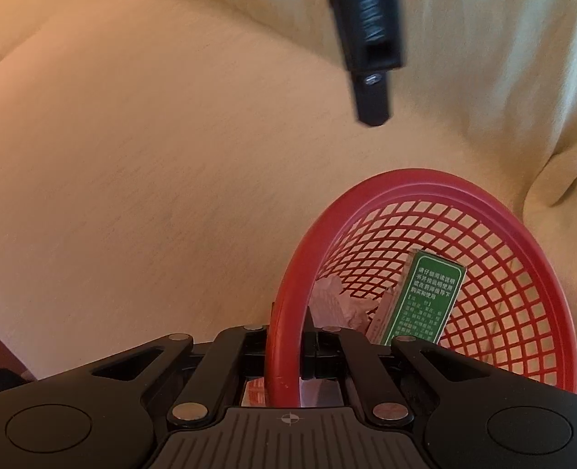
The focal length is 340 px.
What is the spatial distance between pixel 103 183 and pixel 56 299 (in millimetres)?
131

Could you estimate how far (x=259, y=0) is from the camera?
45.0cm

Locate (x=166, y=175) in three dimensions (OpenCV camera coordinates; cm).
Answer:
(-12.9, -6.1, 33.5)

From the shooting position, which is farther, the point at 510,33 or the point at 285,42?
the point at 285,42

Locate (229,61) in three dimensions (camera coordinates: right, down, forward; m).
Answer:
(-0.081, -0.242, 0.422)

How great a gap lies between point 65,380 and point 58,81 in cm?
45.9

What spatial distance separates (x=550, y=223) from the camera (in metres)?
0.433

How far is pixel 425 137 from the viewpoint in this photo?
1.556ft

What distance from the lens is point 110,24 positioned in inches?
16.01

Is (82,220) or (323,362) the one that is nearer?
(323,362)

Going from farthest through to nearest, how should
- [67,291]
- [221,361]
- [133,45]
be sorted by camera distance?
[133,45] → [67,291] → [221,361]

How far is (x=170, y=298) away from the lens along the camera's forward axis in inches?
11.50

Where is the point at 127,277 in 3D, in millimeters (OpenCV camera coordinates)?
(-148, 42, 286)

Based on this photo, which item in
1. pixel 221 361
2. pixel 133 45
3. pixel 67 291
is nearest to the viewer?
pixel 221 361

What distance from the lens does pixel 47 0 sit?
1.436ft

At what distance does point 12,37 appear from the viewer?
1.269 feet

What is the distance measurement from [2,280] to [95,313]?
118 millimetres

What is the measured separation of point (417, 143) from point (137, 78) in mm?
406

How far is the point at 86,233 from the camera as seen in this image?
0.288 m

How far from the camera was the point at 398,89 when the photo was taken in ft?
1.637

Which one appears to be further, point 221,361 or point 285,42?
point 285,42

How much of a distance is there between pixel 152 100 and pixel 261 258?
235 millimetres

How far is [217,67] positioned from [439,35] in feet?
1.071
